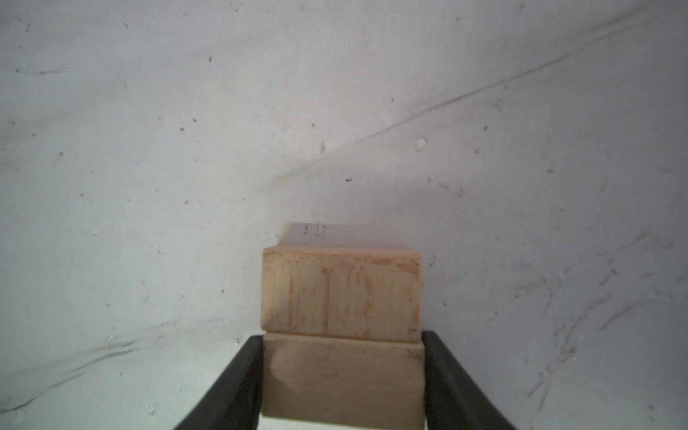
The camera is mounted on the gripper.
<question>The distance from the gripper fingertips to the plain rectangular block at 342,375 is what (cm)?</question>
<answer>approx. 1.4 cm</answer>
